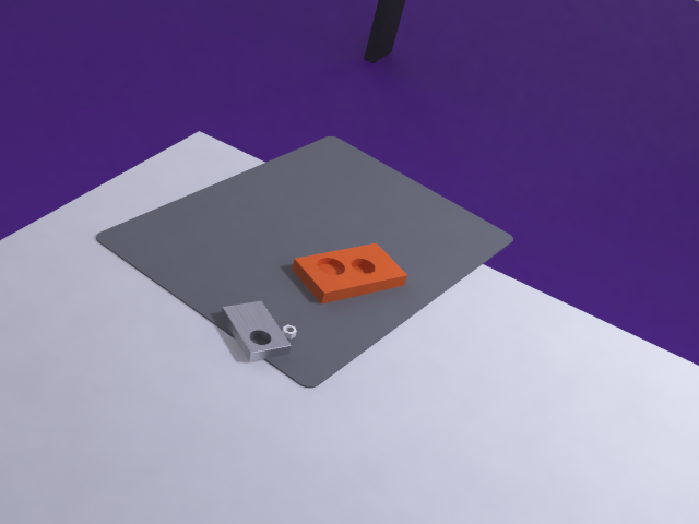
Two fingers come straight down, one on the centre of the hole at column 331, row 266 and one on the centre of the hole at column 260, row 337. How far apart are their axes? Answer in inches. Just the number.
6.0
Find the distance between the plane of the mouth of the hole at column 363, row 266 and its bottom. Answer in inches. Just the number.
0.5
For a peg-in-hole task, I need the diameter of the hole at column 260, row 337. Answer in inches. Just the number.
0.9
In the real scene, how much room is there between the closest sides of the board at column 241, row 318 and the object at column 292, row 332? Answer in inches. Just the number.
0.2
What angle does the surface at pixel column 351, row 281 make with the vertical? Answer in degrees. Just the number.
88
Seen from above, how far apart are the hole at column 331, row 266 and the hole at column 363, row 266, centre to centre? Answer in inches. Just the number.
1.5
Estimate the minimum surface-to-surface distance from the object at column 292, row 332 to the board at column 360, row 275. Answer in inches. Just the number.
2.4
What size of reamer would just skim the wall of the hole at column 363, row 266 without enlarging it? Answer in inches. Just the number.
1.1
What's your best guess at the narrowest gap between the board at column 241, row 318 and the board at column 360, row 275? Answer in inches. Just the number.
2.7
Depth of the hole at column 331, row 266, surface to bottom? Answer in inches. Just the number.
0.4
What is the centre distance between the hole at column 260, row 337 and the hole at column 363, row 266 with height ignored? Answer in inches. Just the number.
7.2
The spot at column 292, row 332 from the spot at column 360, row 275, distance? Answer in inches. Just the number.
5.1
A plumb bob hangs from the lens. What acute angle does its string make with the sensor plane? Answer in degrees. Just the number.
34
